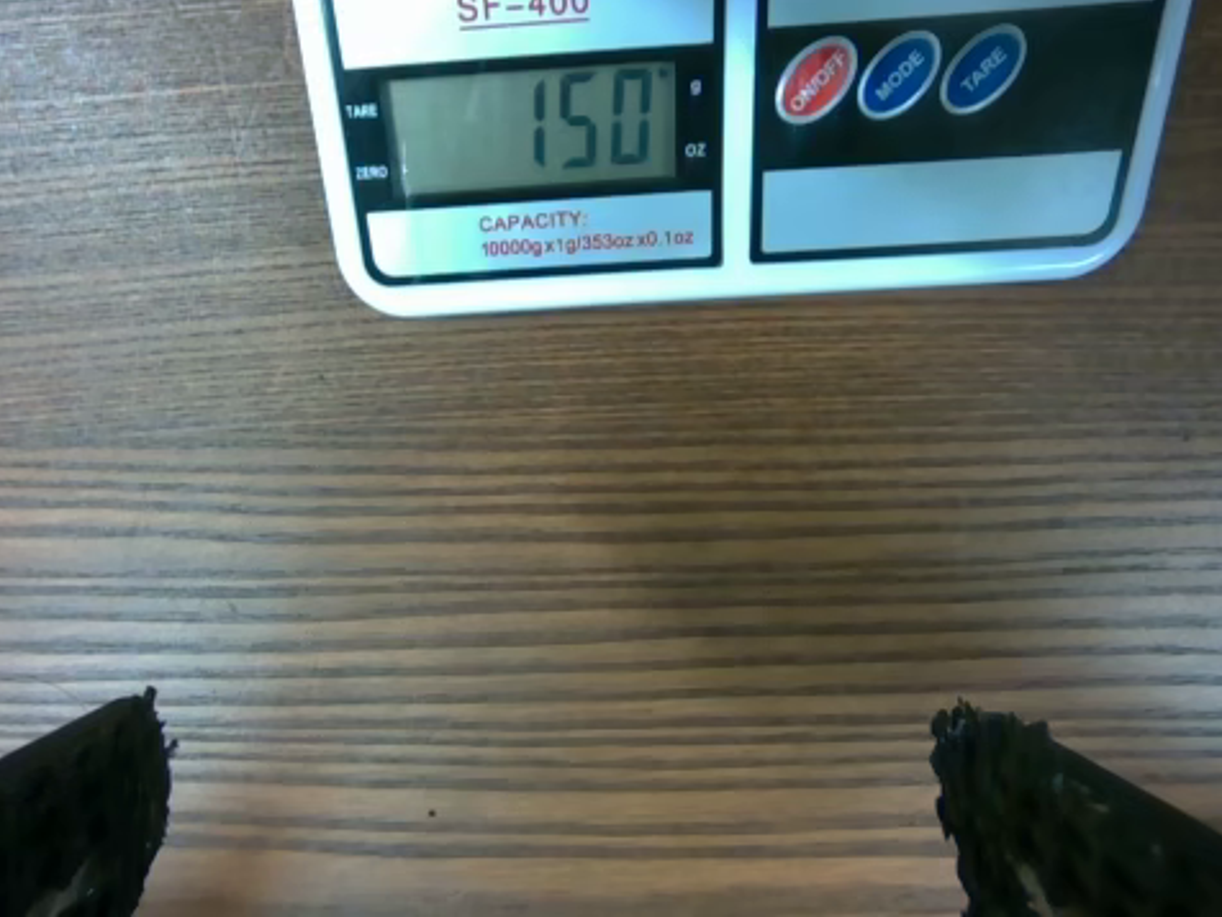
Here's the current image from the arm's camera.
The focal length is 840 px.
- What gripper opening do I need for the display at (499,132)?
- 1.9 cm
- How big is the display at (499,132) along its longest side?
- 5.0 cm
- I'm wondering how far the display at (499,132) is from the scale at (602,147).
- 1.9 cm
